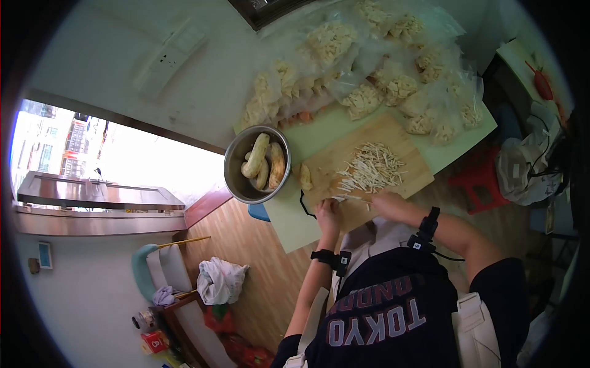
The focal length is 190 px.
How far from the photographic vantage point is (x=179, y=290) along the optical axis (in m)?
1.288

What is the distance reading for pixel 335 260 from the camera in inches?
17.96

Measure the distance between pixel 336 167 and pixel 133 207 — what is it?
2.337 meters

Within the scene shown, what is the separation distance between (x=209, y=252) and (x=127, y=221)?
105.5 centimetres

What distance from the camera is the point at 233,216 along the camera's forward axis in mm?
1559

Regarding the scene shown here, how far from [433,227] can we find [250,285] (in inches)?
61.28

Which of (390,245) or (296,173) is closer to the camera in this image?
(390,245)

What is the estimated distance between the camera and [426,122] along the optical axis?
451 mm

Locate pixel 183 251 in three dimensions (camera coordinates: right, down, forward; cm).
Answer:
(-133.4, 74.1, 179.6)

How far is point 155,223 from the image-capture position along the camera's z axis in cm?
160.0

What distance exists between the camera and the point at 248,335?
1418 mm

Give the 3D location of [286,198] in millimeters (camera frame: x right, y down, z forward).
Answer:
(-42, 38, 638)

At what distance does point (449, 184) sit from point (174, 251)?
2.154 meters

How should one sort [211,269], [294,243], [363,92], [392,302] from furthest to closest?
1. [211,269]
2. [294,243]
3. [363,92]
4. [392,302]

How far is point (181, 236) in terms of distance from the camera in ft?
5.674

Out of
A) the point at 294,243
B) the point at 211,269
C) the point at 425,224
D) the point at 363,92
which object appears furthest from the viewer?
the point at 211,269

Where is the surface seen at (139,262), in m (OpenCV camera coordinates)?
(-1.349, 0.636, 1.077)

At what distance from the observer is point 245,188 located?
2.295 ft

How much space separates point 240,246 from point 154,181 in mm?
1653

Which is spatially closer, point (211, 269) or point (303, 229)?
point (303, 229)

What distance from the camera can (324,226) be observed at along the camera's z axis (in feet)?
1.653

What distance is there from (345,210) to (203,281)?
4.563ft

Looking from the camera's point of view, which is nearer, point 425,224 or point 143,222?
point 425,224
